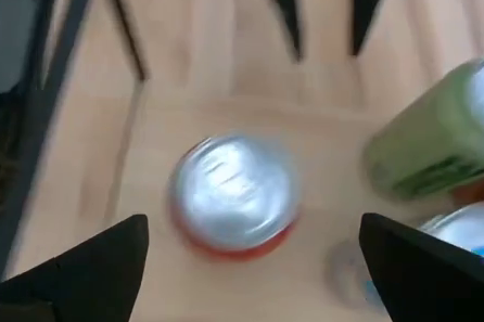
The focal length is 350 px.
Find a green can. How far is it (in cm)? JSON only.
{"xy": [480, 126], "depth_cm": 18.9}
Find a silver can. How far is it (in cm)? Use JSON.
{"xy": [233, 184], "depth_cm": 16.8}
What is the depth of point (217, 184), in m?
0.17
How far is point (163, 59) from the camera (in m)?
0.36
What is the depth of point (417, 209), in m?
0.29
